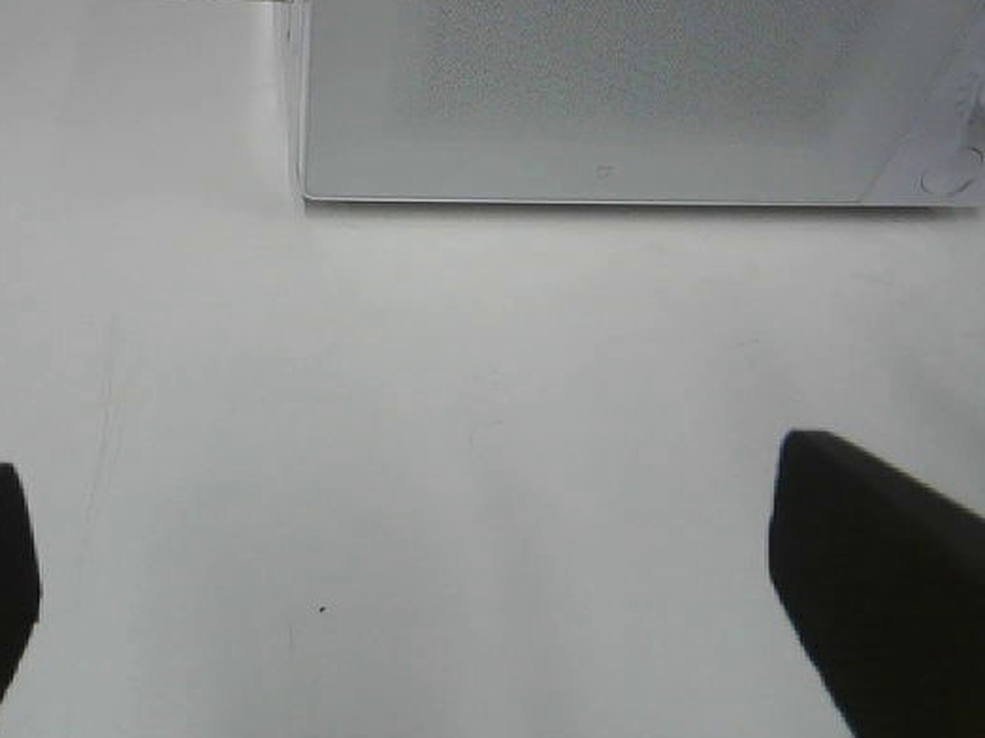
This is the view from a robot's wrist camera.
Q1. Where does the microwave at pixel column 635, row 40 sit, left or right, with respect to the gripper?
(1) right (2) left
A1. (1) right

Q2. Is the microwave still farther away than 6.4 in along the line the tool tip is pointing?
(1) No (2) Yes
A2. (2) Yes

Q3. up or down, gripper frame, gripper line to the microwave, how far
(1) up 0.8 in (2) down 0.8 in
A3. (1) up 0.8 in

